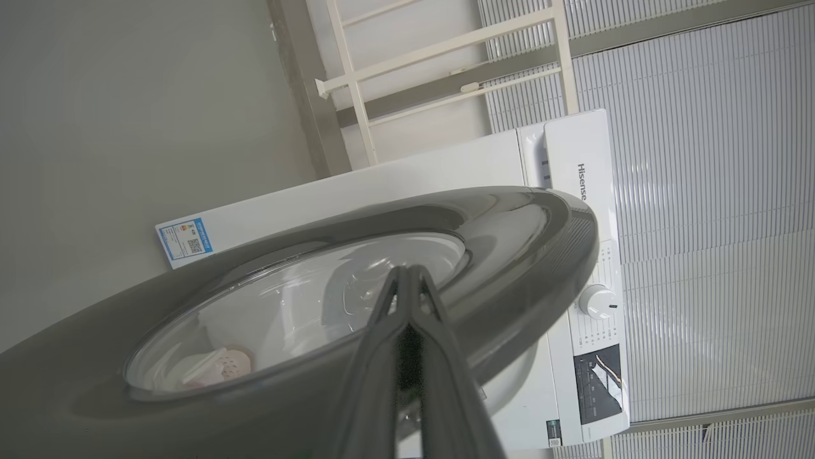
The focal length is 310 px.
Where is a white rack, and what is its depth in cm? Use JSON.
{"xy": [558, 18], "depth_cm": 98.6}
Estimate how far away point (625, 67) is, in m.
1.245
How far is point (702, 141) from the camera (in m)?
1.323
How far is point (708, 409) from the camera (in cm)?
180.5
